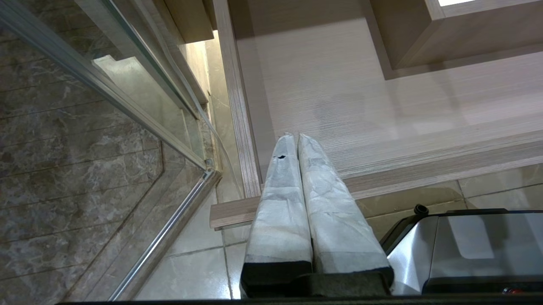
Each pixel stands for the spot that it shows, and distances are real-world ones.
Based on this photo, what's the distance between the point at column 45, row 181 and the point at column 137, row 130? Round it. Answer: around 0.23 metres
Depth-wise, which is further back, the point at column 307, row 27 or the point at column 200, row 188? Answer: the point at column 200, row 188
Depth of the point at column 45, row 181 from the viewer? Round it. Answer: around 0.63 metres
